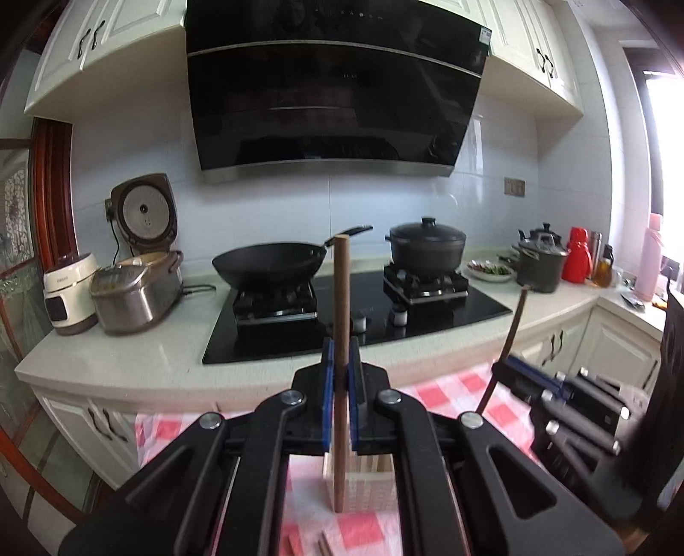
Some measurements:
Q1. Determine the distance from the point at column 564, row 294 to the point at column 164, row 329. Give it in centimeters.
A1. ~132.8 cm

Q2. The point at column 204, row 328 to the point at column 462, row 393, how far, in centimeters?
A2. I'd say 64.3 cm.

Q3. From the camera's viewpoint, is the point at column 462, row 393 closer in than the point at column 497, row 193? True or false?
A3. True

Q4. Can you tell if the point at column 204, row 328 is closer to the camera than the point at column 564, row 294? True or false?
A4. True

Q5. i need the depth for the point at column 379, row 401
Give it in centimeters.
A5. That's 7.6 cm.

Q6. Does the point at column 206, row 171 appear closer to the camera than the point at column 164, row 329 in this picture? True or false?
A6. False

